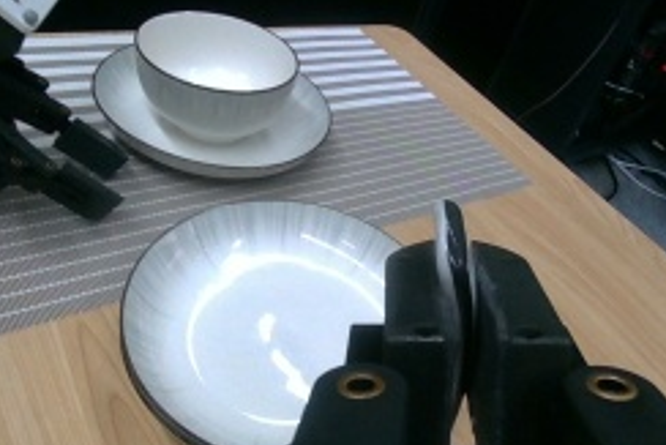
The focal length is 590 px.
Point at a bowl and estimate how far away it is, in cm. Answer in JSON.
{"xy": [216, 64], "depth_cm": 47.3}
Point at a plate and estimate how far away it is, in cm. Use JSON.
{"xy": [126, 99], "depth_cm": 45.7}
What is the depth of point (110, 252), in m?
0.363
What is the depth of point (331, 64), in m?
0.618
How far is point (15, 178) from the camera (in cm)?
31.6
